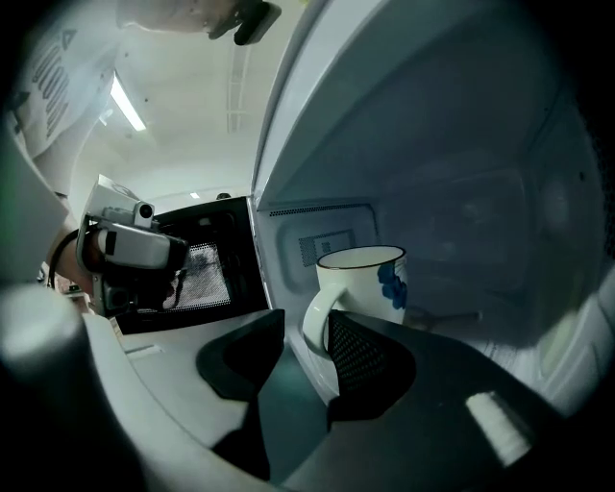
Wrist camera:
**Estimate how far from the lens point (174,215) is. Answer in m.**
0.178 metres

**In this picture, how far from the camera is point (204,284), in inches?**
8.2 inches

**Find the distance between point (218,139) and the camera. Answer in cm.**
244.2 centimetres

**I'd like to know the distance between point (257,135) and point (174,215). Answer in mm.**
3576 millimetres

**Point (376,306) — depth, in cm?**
9.8 centimetres

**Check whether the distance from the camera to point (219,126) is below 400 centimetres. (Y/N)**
Y

